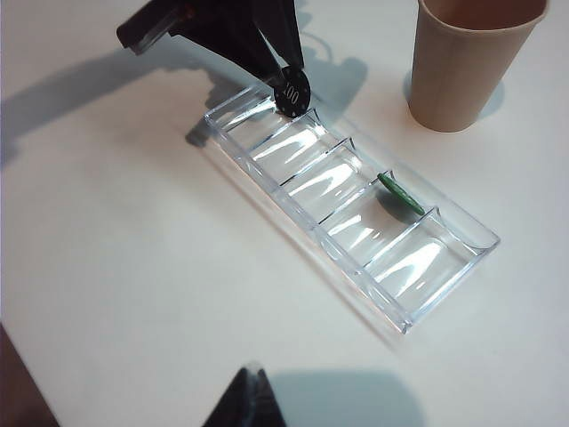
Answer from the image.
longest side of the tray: 23 centimetres
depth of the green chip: 26 centimetres
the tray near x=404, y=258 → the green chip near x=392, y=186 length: 5 centimetres
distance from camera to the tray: 26 centimetres
